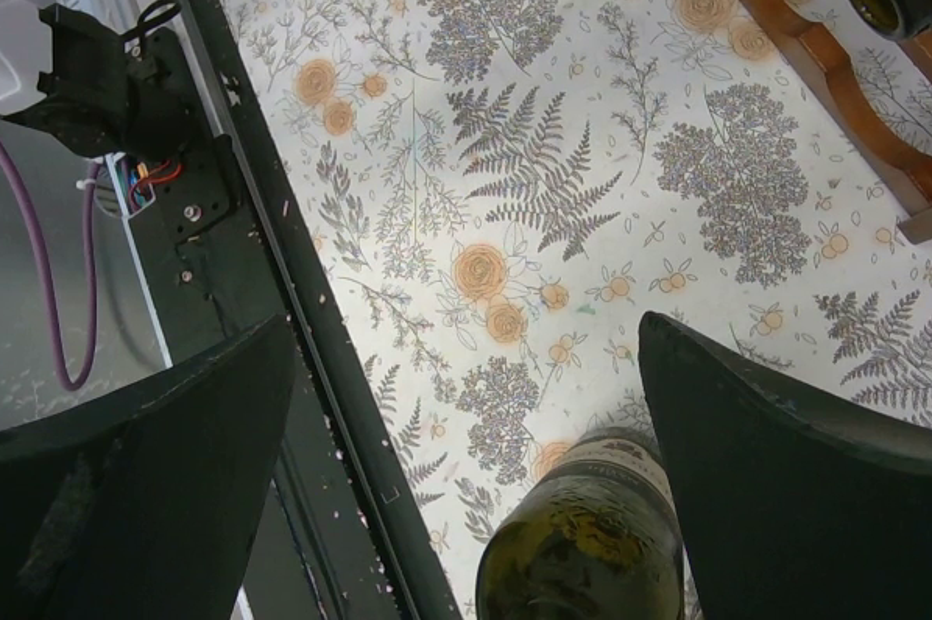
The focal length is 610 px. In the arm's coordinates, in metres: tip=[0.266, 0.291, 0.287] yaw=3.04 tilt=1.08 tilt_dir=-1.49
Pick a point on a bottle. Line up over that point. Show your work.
Bottle: at (591, 546)
Where the gripper would land: (599, 353)
Gap right in the picture ≈ 0.018 m
Gap up in the picture ≈ -0.068 m
Picture right, in the arm's axes = (cos(yaw), sin(yaw)) = (cos(3.04), sin(3.04)) = (-0.995, 0.101)
Picture up, in the arm's axes = (-sin(yaw), cos(yaw)) = (-0.101, -0.995)
Move = gap right · picture right + gap up · picture up = 0.018 · (-0.995, 0.101) + (-0.068) · (-0.101, -0.995) = (-0.011, 0.069) m
Goal = tip + move = (0.266, 0.291) + (-0.011, 0.069) = (0.255, 0.360) m
Distance to move = √((-0.011)² + 0.069²) = 0.070 m
Lined up before moving (within 0.02 m)? 0.070 ≥ 0.02, so no
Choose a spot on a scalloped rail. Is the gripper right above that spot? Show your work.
Scalloped rail: at (912, 175)
Where the gripper would land: (599, 353)
Gap right in the picture ≈ 0.176 m
Gap up in the picture ≈ 0.090 m
Picture right, in the arm's axes = (cos(yaw), sin(yaw)) = (cos(3.04), sin(3.04)) = (-0.995, 0.101)
Picture up, in the arm's axes = (-sin(yaw), cos(yaw)) = (-0.101, -0.995)
Move = gap right · picture right + gap up · picture up = 0.176 · (-0.995, 0.101) + 0.090 · (-0.101, -0.995) = (-0.184, -0.072) m
Goal = tip + move = (0.266, 0.291) + (-0.184, -0.072) = (0.082, 0.219) m
Distance to move = √((-0.184)² + (-0.072)²) = 0.198 m
Lined up (within 0.02 m)? 0.198 ≥ 0.02, so no
